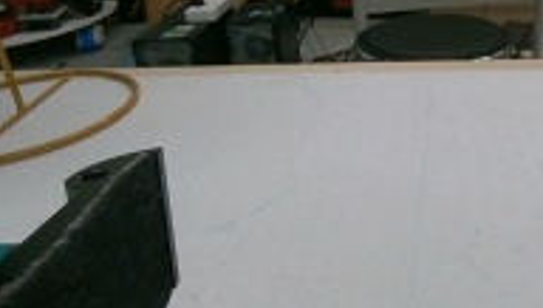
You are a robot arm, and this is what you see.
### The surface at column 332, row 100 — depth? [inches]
Looks like 15.9 in.

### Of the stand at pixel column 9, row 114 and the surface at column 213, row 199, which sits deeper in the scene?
It would be the stand at pixel column 9, row 114.

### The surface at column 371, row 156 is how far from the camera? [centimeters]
About 32.6 cm.

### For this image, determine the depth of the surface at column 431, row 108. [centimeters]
Depth: 36.9 cm.

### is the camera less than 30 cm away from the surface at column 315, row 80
no

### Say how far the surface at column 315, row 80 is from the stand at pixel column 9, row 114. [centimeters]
Somewhere around 21.4 cm.

